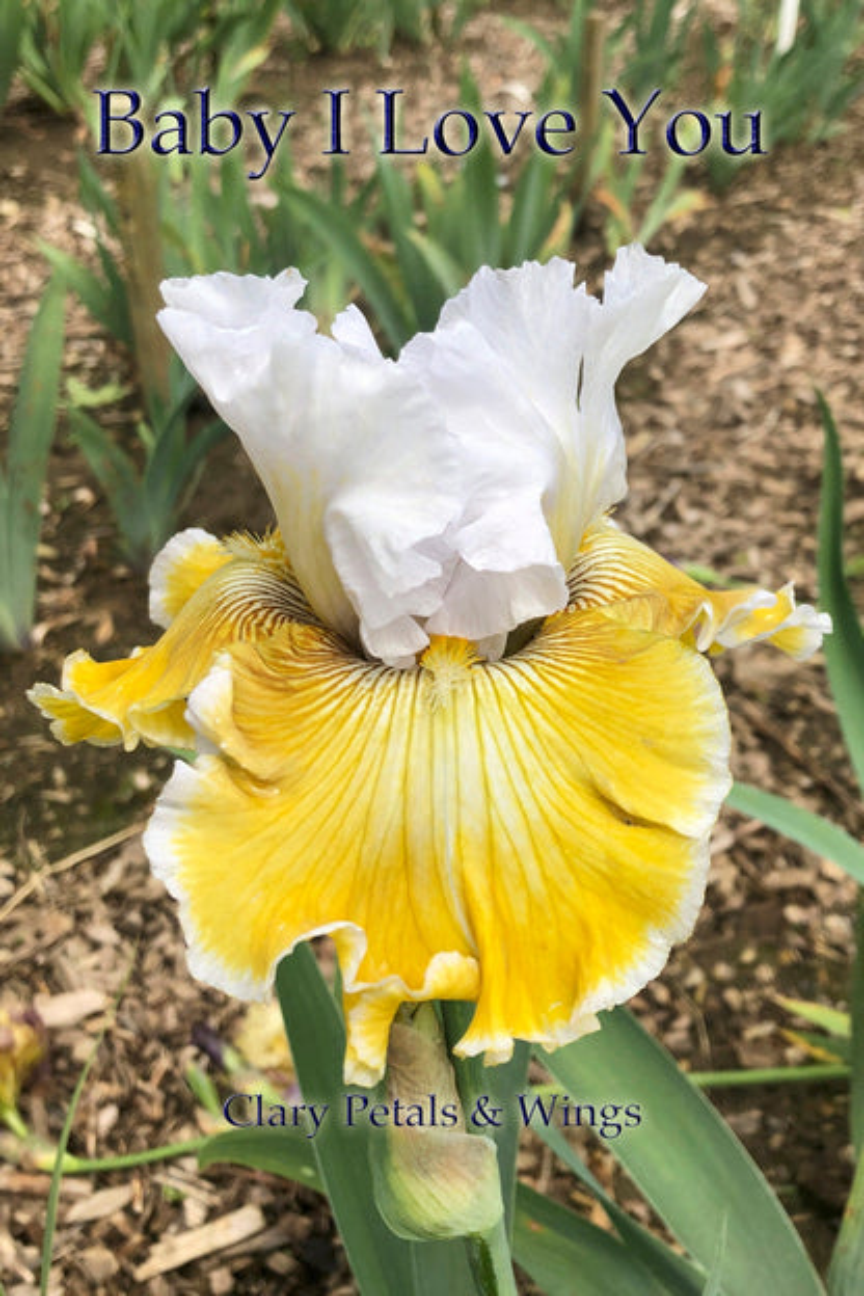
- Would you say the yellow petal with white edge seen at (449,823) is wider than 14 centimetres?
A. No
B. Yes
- A.
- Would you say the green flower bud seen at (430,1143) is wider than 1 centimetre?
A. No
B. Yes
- B.
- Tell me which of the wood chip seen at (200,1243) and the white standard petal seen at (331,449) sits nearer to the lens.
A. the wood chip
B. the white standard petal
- B.
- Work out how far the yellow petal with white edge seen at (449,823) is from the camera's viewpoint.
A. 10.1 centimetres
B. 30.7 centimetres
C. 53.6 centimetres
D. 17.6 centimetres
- B.
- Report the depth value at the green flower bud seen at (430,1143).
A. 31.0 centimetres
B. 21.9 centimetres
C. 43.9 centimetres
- A.
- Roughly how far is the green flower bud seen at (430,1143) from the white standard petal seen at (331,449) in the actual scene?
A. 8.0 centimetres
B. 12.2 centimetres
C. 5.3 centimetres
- B.
